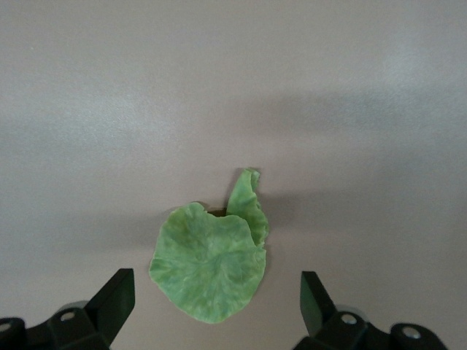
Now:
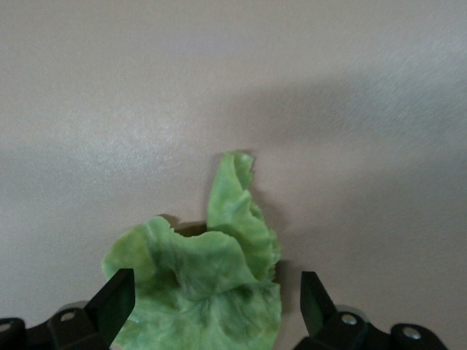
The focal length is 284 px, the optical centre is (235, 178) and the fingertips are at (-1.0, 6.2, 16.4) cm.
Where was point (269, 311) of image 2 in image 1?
[258, 266]
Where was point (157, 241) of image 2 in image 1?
[194, 218]
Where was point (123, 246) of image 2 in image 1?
[173, 218]
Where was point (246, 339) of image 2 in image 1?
[242, 282]
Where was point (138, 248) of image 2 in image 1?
[181, 221]
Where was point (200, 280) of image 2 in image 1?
[220, 243]
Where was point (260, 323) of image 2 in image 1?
[251, 272]
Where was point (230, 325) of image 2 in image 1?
[232, 273]
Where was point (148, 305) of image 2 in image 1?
[181, 257]
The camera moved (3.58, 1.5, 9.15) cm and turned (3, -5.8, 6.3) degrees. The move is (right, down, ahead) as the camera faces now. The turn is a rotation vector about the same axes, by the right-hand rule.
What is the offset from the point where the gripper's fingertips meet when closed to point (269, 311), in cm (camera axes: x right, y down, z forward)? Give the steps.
Match in image 1: (258, 266)
Lens distortion: small
With the camera's turn undone = (258, 266) rotated by (-3, 5.8, -6.3) degrees = (299, 279)
Disparity in y = 279 - 311 = -32 px
Pixels from centre = 279 - 178 = 101 px
Depth = (focal length * move down - pixels from centre * move ahead) / disparity = (284 * 1.5 - 101 * 9.15) / (-32) = (426 - 924.15) / (-32) = -498.15 / (-32) = 15.6 cm
Right of the camera = (x - centre x) * depth / focal length = (269 - 235) * 15.6 / 284 = 1.9 cm
Down from the camera = (y - centre y) * depth / focal length = (311 - 178) * 15.6 / 284 = 7.3 cm
From the fingertips = (right, down, depth) - fingertips = (1.9, 7.3, 15.6) - (-1.0, 6.2, 16.4) = (2.9, 1.1, -0.8) cm
Between the fingers? maybe
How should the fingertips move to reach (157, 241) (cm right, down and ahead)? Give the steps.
Match in image 1: (194, 218)
Lens distortion: small
With the camera's turn undone = (194, 218) rotated by (-3, 5.8, -6.3) degrees = (228, 236)
Disparity in x = 228 - 157 = 71 px
Pixels from centre = 228 - 235 = -7 px
Depth = (focal length * move right - pixels from centre * move ahead) / disparity = (284 * 3.58 - (-7) * 9.15) / 71 = (1016.72 - (-64.05)) / 71 = 1080.77 / 71 = 15.2 cm
Right of the camera = (x - centre x) * depth / focal length = (157 - 235) * 15.2 / 284 = -4.2 cm
Down from the camera = (y - centre y) * depth / focal length = (241 - 178) * 15.2 / 284 = 3.4 cm
From the fingertips = (right, down, depth) - fingertips = (-4.2, 3.4, 15.2) - (-1.0, 6.2, 16.4) = (-3.2, -2.8, -1.2) cm
Between the fingers? no
